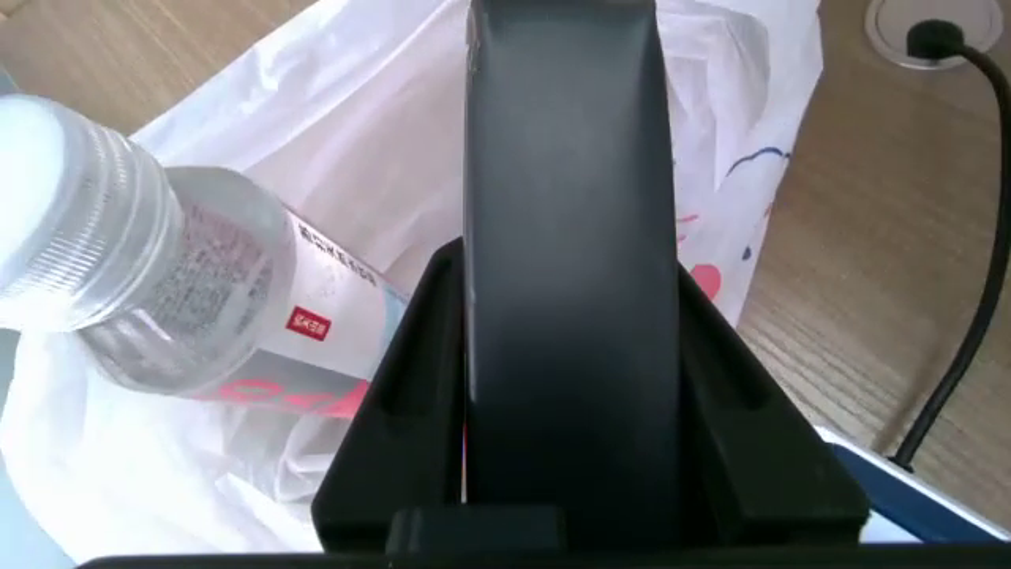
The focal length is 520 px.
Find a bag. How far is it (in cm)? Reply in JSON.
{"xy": [152, 474], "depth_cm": 18.8}
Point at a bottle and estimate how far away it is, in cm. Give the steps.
Pixel: (218, 307)
Endpoints: (131, 388), (216, 169)
Apparent size = √((216 - 131)² + (388 - 169)²) = 235 px
Physical size ≈ 5.1 cm
Distance = focal length × physical size / apparent size = 520 × 5.1 / 235 = 11.3 cm
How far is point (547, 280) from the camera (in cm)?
8.5
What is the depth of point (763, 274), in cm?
22.9
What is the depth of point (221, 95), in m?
0.204
